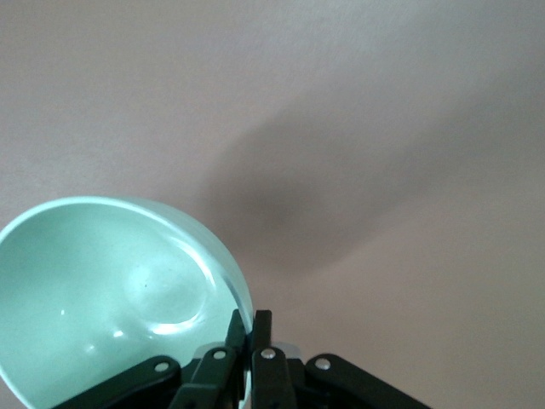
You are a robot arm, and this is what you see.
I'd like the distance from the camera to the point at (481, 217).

296 millimetres

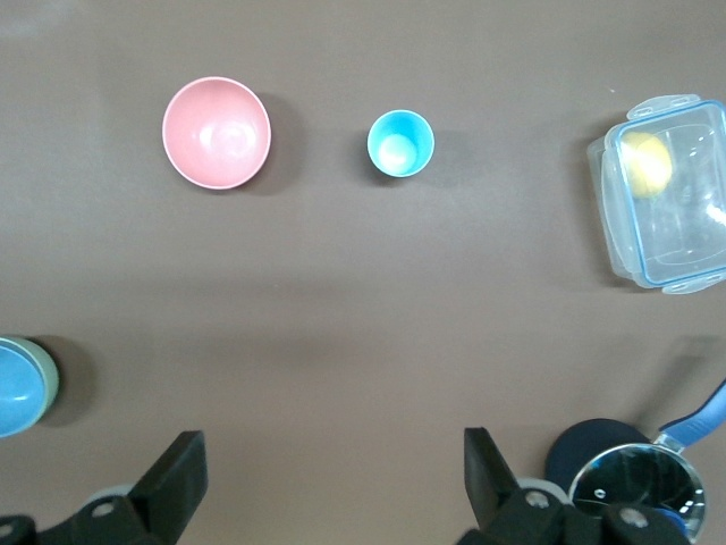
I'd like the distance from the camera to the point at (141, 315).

620 millimetres

